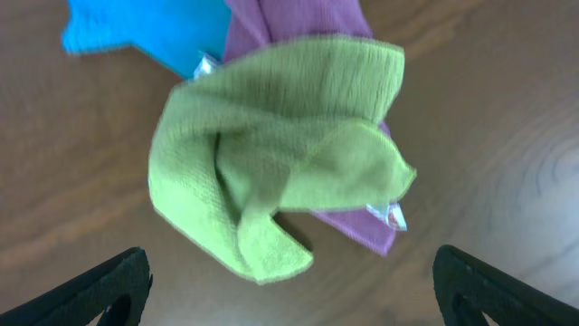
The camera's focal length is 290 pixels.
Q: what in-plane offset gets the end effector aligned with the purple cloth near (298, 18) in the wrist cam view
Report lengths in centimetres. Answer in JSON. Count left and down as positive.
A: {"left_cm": -0.8, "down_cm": -7.7}
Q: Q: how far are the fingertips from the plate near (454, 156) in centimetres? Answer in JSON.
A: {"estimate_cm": null}
